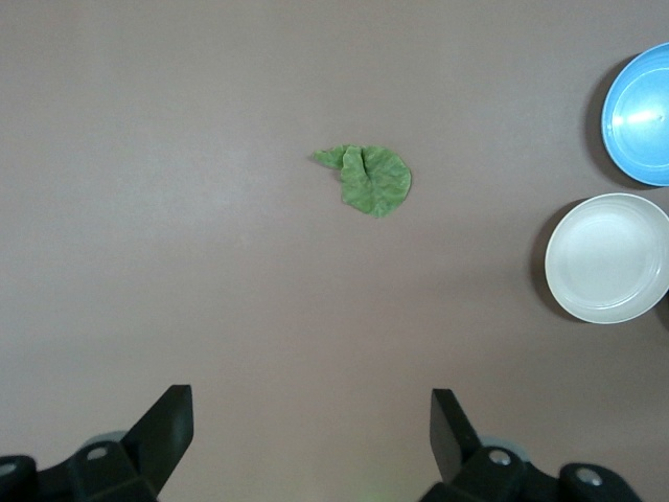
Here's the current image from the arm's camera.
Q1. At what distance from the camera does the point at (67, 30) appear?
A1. roughly 23.4 inches

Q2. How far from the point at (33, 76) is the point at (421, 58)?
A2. roughly 22.8 inches

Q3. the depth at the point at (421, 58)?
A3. roughly 23.2 inches

